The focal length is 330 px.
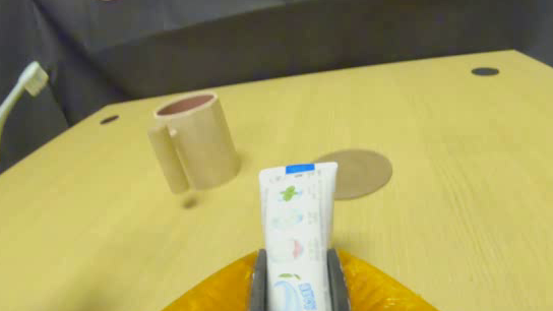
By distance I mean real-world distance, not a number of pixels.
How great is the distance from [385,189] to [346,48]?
0.493 meters

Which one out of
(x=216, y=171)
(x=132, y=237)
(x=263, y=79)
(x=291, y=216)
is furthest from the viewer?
(x=263, y=79)

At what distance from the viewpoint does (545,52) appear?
1.624ft

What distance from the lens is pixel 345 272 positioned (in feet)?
0.390

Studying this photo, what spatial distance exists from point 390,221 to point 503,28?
589 millimetres

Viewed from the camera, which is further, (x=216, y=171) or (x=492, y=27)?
(x=492, y=27)

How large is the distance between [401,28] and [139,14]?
2.310ft

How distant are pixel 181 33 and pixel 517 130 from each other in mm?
776

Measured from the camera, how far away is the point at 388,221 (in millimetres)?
255

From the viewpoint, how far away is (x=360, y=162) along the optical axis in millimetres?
346

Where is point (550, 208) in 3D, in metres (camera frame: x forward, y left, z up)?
(0.195, -0.222, -0.062)

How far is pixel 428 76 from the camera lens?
534mm

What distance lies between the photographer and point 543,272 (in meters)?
0.151

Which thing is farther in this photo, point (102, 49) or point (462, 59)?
point (102, 49)

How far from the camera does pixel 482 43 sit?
562 millimetres

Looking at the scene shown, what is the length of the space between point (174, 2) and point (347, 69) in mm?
494

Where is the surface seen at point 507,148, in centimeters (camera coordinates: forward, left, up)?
(28.4, -24.4, -0.1)

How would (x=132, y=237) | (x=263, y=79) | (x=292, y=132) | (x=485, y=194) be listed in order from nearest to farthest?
(x=485, y=194)
(x=132, y=237)
(x=292, y=132)
(x=263, y=79)

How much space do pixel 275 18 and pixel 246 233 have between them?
57.8cm

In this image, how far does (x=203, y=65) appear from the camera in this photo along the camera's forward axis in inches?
31.33

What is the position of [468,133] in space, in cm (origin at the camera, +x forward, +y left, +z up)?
(33.4, -22.3, 2.2)

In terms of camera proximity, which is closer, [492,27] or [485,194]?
[485,194]

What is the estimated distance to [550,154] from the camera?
24.8 cm
